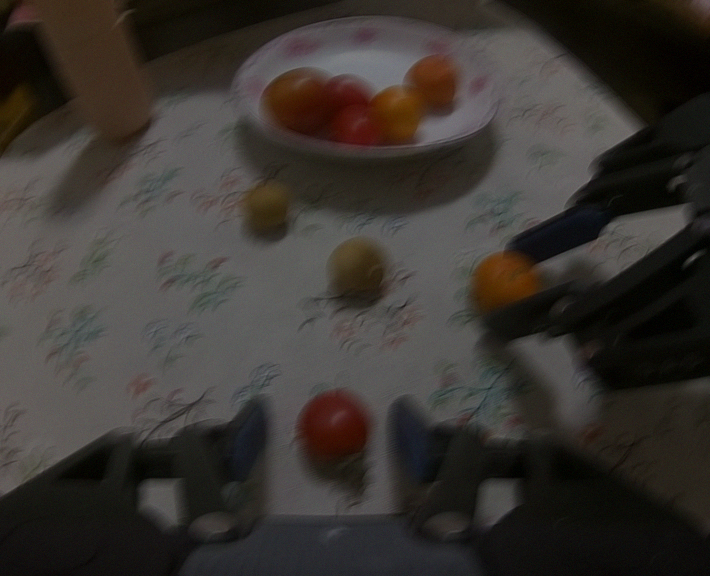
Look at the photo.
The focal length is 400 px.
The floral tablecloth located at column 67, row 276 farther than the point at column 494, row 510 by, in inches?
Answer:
Roughly 2.1 inches
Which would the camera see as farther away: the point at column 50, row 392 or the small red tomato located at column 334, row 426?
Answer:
The point at column 50, row 392
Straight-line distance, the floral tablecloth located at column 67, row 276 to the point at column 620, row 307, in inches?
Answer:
Roughly 11.0 inches
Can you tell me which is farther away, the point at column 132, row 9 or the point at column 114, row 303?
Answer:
The point at column 132, row 9
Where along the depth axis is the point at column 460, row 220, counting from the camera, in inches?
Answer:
Roughly 8.6 inches
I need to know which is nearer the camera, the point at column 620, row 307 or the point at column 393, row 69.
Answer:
The point at column 620, row 307
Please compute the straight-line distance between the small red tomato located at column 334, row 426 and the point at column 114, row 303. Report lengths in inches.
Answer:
Roughly 5.6 inches
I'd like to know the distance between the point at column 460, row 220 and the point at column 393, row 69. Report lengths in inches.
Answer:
Roughly 6.0 inches
